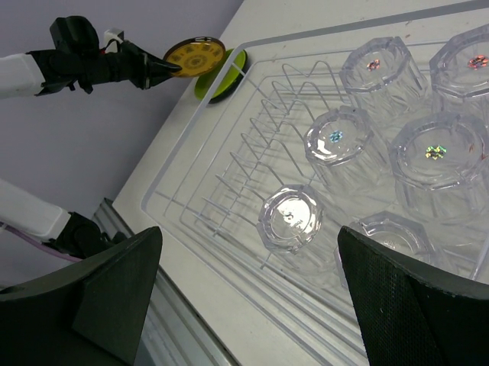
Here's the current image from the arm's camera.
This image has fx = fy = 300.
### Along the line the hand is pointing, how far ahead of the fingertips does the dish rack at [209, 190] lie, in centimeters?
About 26 cm, forward only.

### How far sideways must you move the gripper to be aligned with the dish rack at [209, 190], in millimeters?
That's 73 mm to the left.

